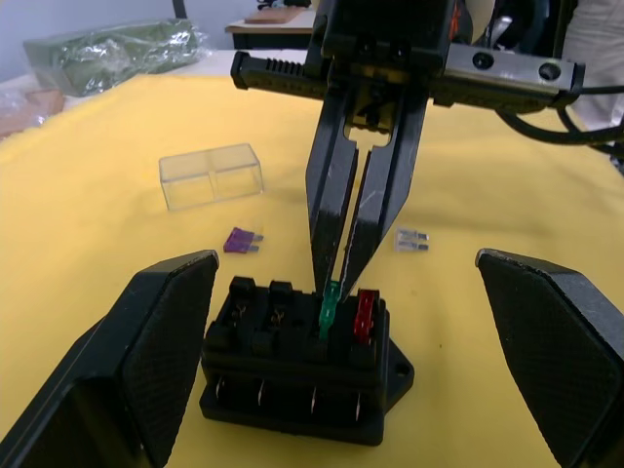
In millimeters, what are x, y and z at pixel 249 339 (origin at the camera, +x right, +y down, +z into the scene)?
(-22, 37, 132)

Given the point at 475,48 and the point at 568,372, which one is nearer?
the point at 568,372

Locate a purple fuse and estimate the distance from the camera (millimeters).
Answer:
[241, 240], 218 millimeters

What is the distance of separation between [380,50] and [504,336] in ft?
0.287

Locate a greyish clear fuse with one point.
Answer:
[413,240]

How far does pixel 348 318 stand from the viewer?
0.441ft

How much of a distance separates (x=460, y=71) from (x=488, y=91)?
1.1cm

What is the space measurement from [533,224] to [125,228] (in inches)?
9.55

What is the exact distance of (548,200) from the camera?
232mm

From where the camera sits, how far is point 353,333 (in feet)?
0.416

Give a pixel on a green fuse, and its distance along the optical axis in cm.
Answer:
(330, 308), 12.8 cm

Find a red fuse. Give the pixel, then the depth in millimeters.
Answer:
(365,314), 128 millimeters

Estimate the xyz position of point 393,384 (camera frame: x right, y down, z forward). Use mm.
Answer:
(29, 54, 137)

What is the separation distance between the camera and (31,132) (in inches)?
14.82

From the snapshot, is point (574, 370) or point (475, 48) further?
point (475, 48)

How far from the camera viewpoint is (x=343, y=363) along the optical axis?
12.1 centimetres

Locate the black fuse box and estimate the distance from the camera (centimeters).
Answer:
[301,374], 12.4 centimeters

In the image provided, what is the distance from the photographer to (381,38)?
11.5 centimetres

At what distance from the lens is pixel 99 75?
21.25 inches

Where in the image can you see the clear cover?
(210,175)

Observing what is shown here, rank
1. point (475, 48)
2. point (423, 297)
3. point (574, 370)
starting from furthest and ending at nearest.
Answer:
point (423, 297)
point (475, 48)
point (574, 370)

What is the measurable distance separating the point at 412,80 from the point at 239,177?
0.559ft

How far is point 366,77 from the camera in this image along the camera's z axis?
0.131 m
